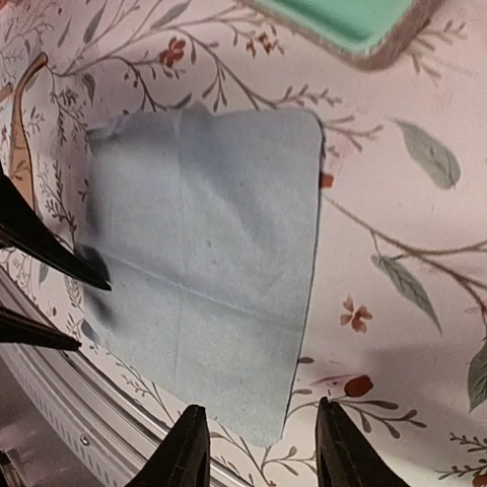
tool tip to the light blue cloth at (202, 210): 8.0 cm
